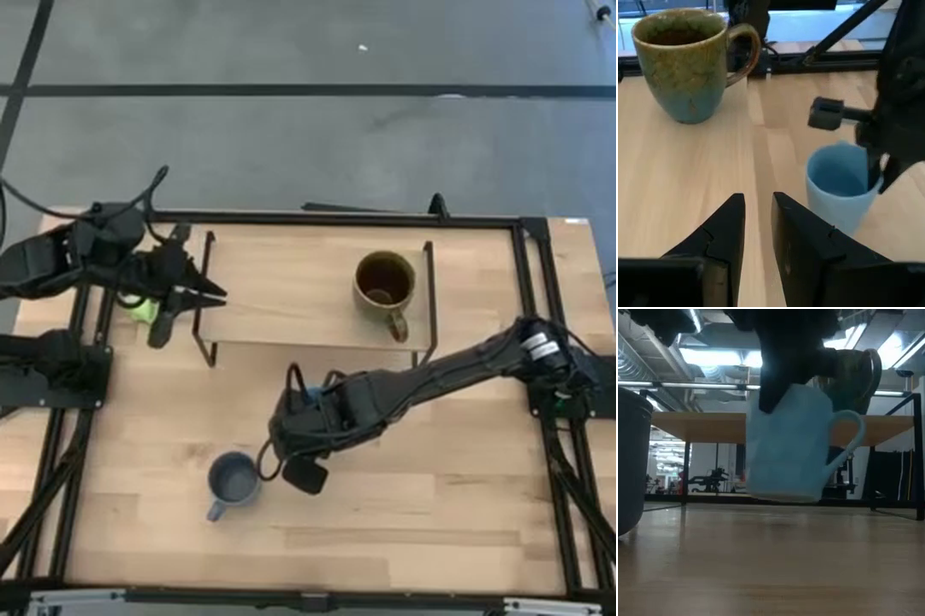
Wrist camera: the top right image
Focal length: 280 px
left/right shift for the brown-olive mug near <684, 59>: left 6 cm
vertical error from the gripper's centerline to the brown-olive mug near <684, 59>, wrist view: up 5 cm
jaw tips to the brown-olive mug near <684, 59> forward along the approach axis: 20 cm
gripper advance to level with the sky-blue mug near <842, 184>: 25 cm
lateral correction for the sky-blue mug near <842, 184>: right 14 cm
